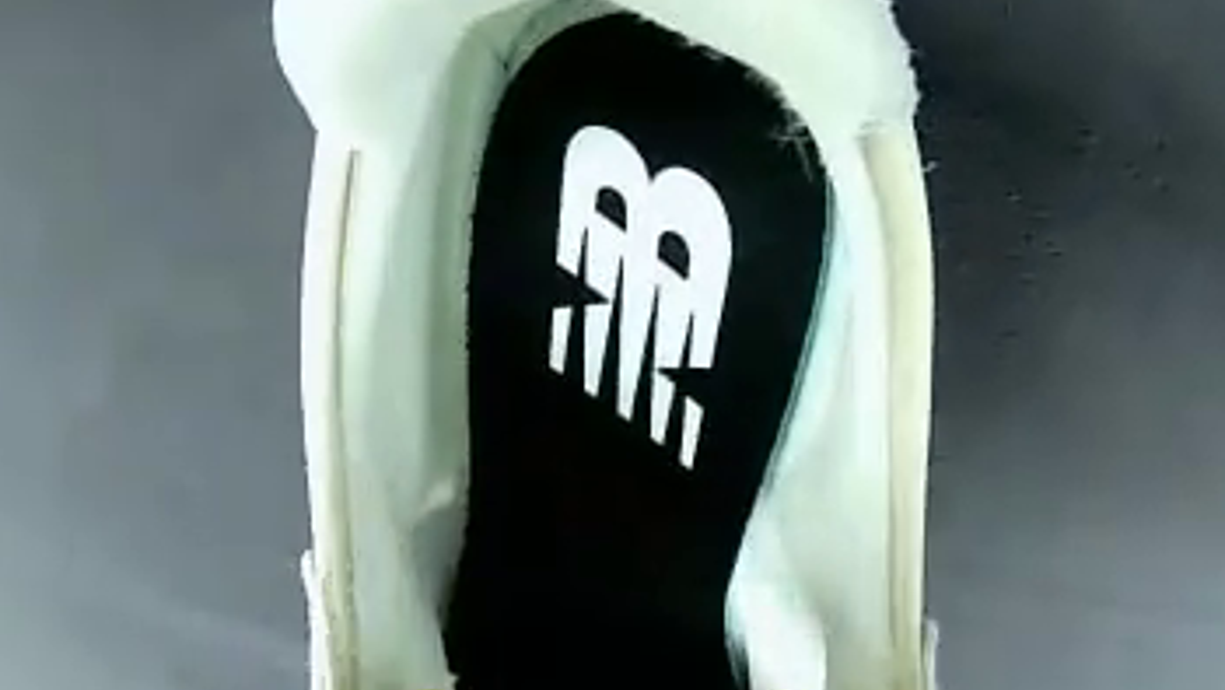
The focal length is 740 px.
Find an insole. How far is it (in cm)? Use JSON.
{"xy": [652, 197], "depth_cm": 11.3}
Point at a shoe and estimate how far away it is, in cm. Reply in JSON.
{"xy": [614, 285], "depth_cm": 12.1}
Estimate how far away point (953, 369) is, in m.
0.16
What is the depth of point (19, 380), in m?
0.20
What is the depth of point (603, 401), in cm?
13.2
